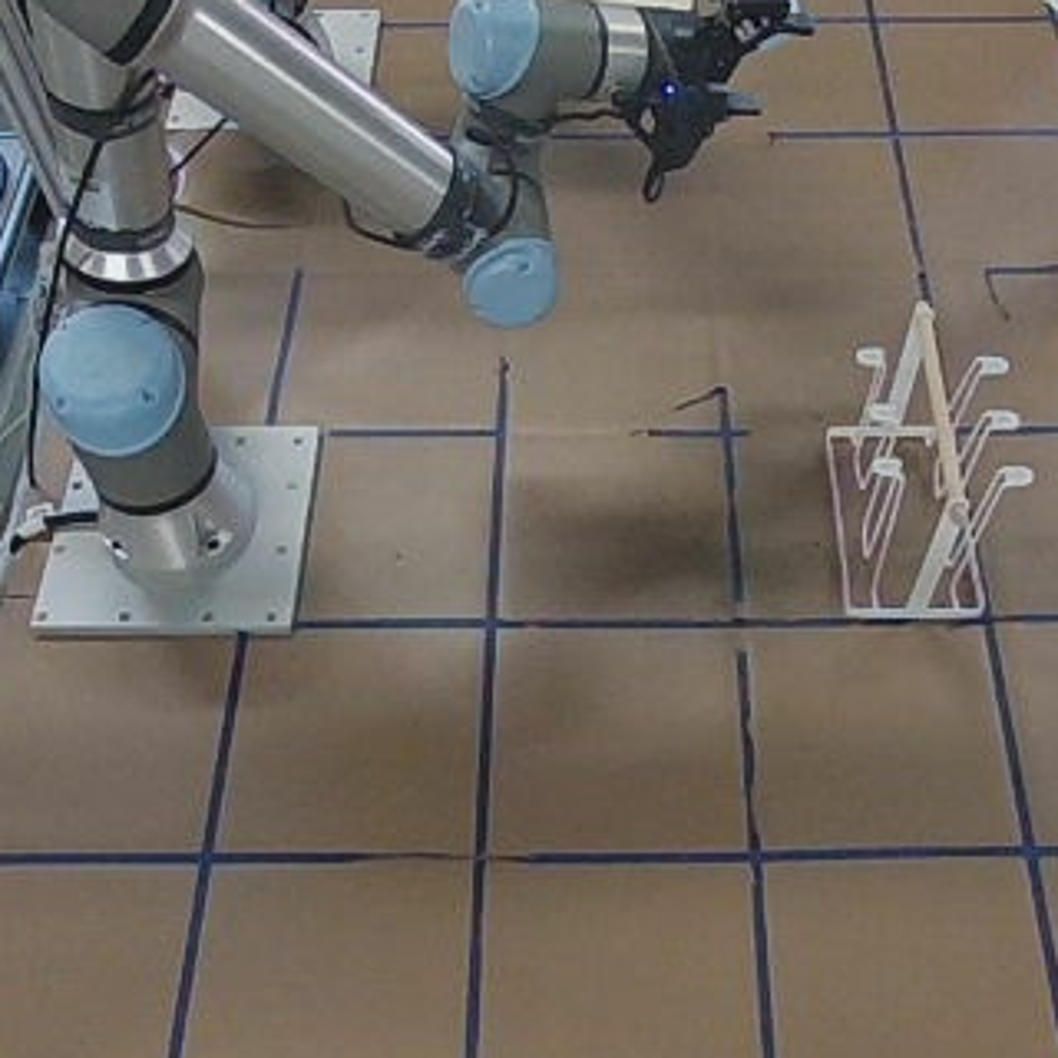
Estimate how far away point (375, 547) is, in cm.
122.7
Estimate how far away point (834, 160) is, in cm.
151.1
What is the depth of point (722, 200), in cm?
147.4
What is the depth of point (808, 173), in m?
1.502
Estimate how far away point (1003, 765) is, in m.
1.098
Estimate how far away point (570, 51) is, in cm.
96.5
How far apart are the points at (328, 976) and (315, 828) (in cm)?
13.6
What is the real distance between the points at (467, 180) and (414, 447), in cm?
40.4
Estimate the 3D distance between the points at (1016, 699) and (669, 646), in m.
0.326
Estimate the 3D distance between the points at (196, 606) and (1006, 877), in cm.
79.0
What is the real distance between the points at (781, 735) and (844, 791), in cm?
7.7
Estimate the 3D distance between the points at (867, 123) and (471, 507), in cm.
77.0
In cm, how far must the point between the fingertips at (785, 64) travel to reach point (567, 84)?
24.9
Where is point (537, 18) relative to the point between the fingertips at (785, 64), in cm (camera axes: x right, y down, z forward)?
-21.7, 5.1, -17.1
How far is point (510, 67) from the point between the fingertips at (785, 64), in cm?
30.2
